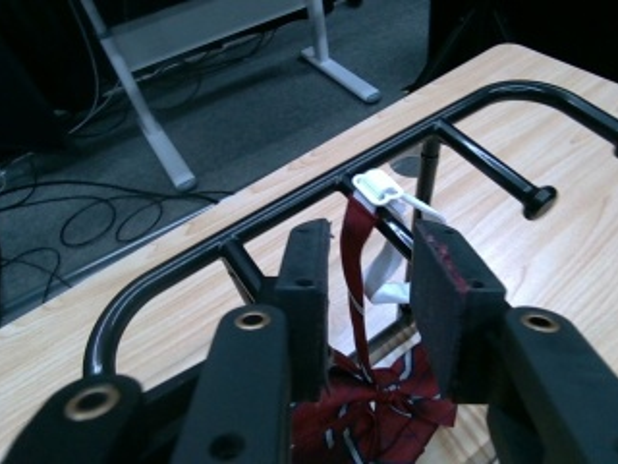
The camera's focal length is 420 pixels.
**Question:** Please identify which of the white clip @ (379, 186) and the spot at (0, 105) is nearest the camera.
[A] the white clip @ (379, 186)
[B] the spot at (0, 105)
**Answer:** [A]

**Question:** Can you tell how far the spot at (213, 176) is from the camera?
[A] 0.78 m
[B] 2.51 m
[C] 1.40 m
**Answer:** [C]

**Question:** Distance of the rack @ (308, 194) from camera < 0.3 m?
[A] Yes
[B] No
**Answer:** [A]

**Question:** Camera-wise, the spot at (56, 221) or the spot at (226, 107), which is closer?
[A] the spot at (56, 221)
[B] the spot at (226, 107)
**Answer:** [A]

